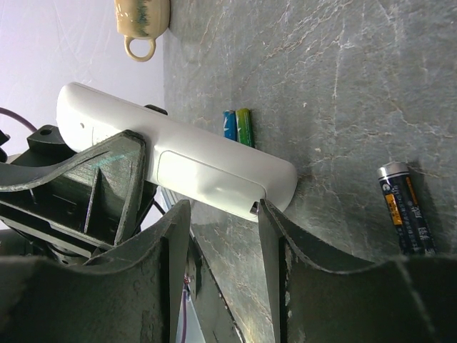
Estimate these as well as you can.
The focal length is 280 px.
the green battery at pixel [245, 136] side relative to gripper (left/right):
right
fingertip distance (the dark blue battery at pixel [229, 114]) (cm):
10.6
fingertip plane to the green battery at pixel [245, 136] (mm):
70
